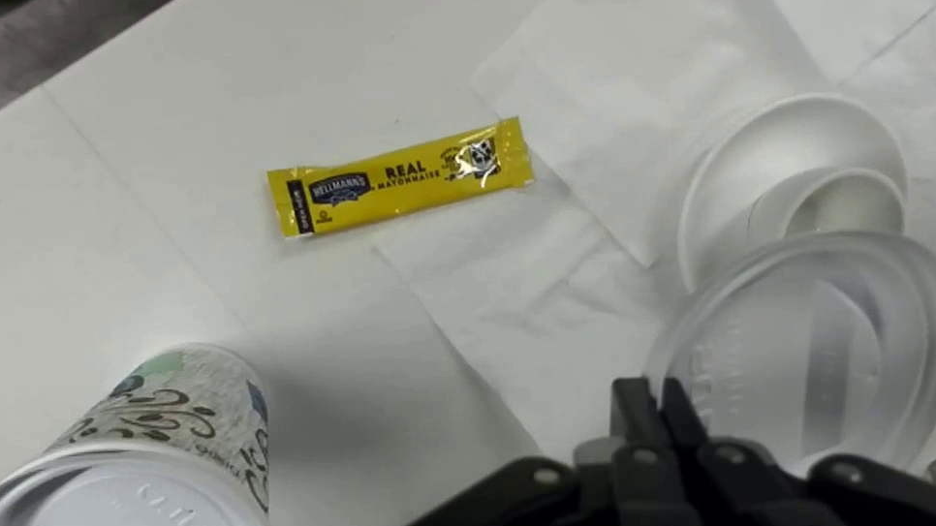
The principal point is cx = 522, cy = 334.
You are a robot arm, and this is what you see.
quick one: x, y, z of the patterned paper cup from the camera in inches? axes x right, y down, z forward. (-4.6, 1.0, 9.8)
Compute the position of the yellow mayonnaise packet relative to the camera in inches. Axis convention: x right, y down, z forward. (-2.0, -2.7, 11.9)
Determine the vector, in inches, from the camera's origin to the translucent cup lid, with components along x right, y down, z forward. (2.6, 0.2, 7.5)
